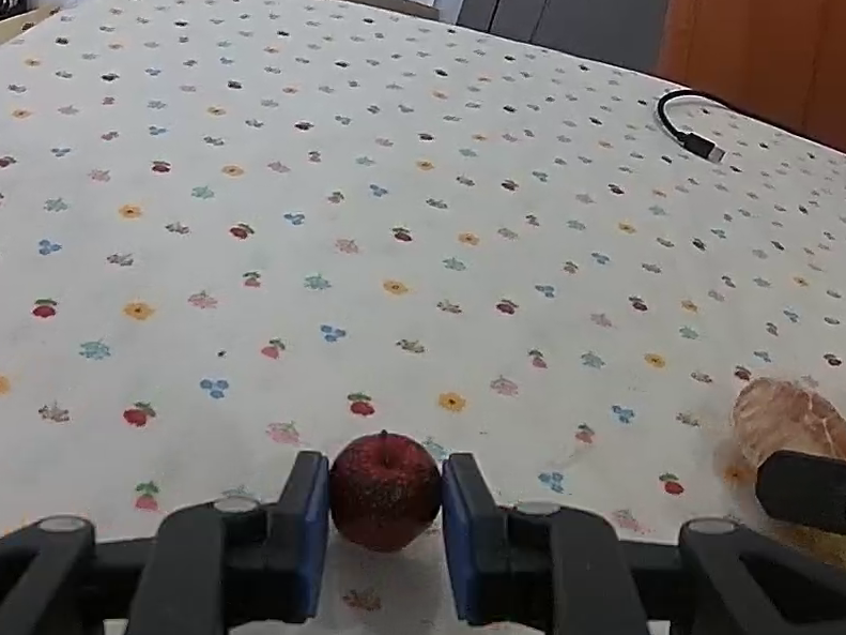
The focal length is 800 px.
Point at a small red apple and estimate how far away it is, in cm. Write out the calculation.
Position in the image: (385, 489)
Opposite edges: (385, 432), (385, 553)
Apparent size = 553 - 432 = 121 px
True size ~ 2.4 cm
Depth = focal length * true size / apparent size = 800 * 2.4 / 121 = 15.9 cm
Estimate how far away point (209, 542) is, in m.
0.09
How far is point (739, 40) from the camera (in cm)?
57.8
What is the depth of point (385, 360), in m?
0.22
